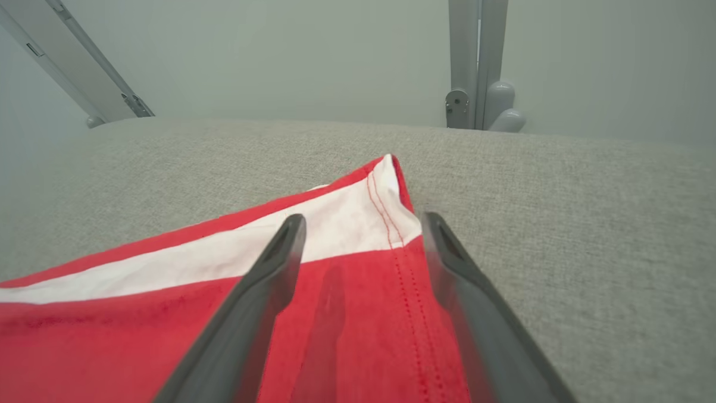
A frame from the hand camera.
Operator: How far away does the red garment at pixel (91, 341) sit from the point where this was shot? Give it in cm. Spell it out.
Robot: thirteen centimetres
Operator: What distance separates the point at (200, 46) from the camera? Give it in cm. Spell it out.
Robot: sixty-two centimetres
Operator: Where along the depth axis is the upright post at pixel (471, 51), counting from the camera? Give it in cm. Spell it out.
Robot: forty-two centimetres
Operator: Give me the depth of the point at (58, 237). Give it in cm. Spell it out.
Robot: twenty-two centimetres
